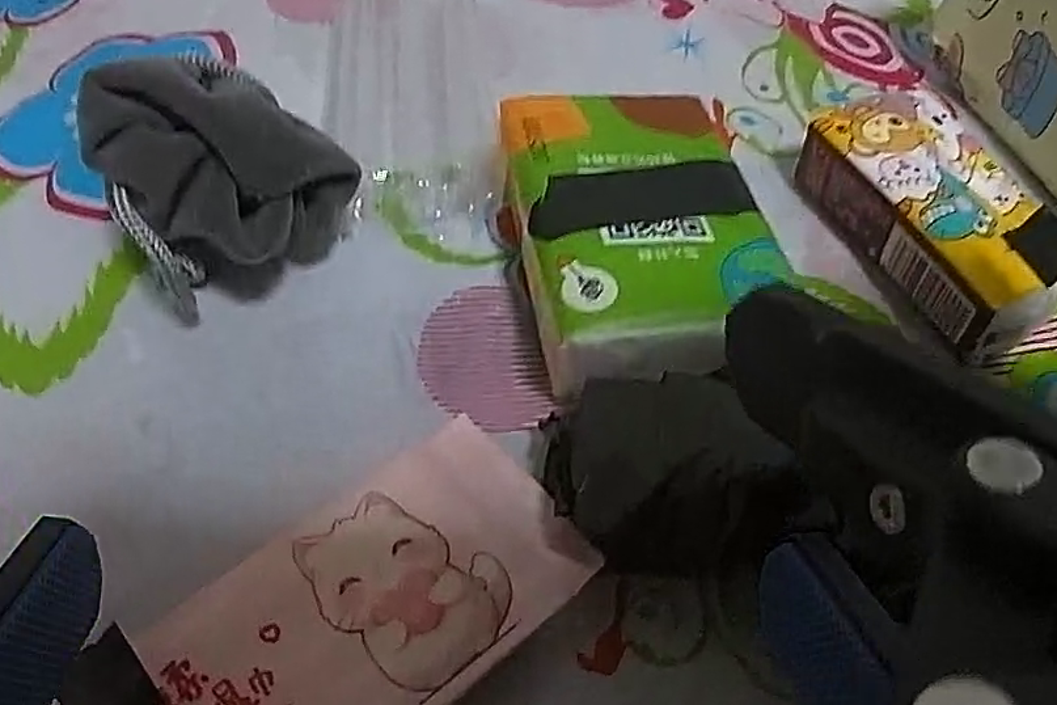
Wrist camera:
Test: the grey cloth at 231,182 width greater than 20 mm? yep
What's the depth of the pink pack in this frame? The camera is 118 mm from the pink pack.
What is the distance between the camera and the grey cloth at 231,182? The grey cloth at 231,182 sits about 157 mm away.
